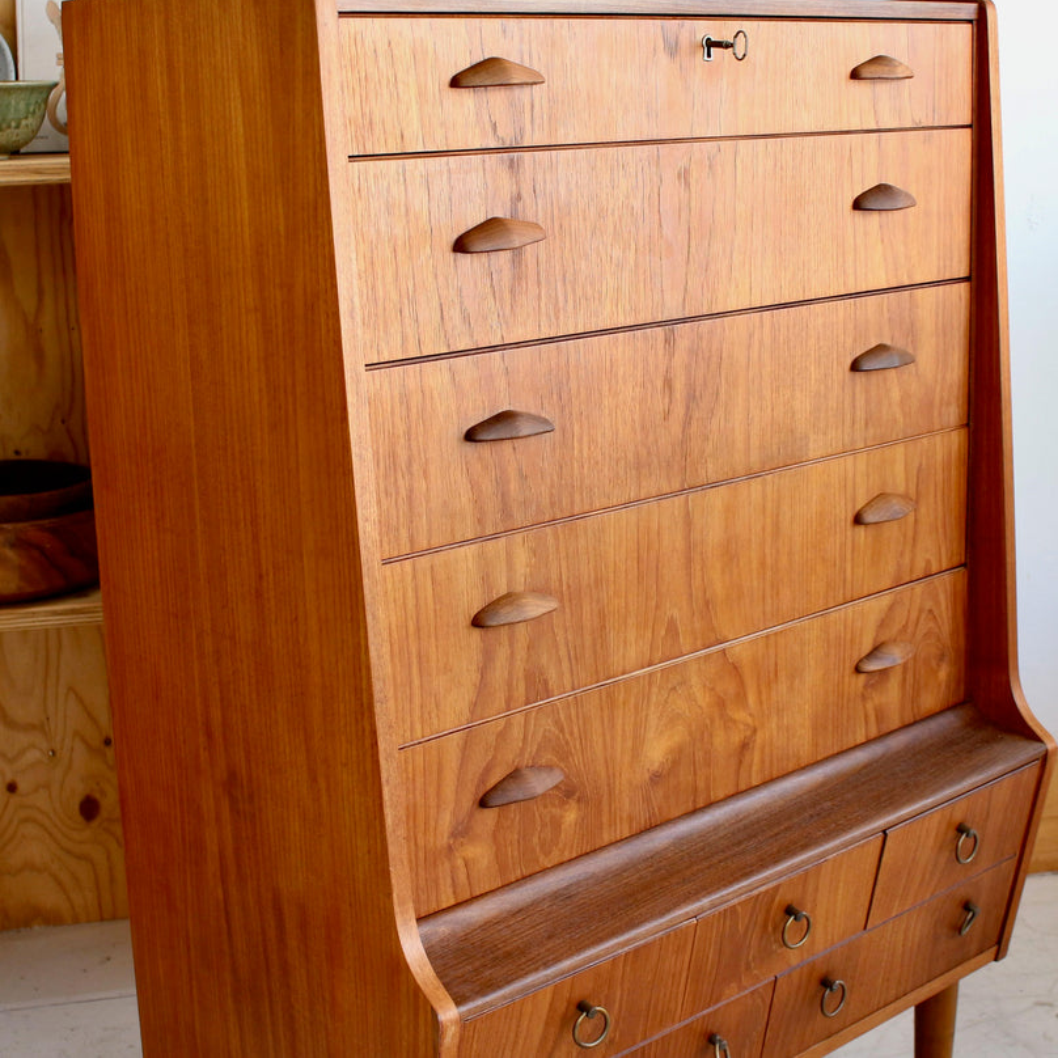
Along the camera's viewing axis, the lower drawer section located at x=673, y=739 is 7.3 ft out.
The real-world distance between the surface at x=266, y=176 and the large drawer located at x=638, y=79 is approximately 1.2 ft.
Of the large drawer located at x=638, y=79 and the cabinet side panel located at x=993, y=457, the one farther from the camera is the cabinet side panel.
